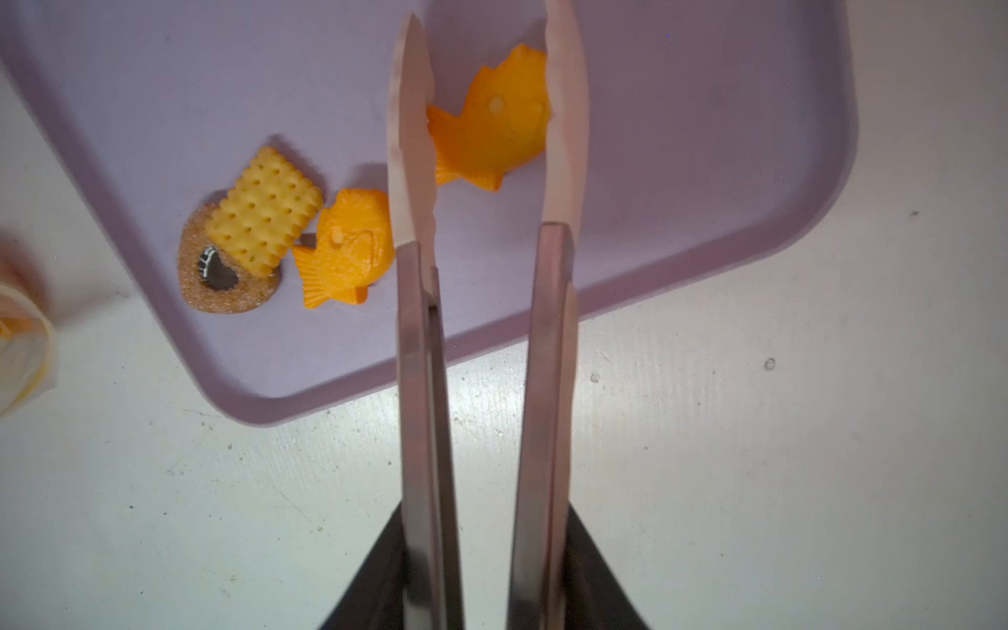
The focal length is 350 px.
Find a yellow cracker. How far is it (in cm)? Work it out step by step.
Pixel: (260, 219)
Endpoints: (232, 256), (297, 170)
Size in the image = sqrt((297 - 232)^2 + (256 - 170)^2) = 108 px
Physical size ≈ 4.9 cm
Distance from the camera = focal length * physical size / size in the image = 350 * 4.9 / 108 = 15.9 cm
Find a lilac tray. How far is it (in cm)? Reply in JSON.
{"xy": [159, 88], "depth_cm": 16.5}
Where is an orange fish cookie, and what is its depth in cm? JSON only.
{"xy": [495, 138], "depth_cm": 14.5}
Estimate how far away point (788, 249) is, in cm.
15.1
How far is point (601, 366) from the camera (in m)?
0.18
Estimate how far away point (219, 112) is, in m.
0.16
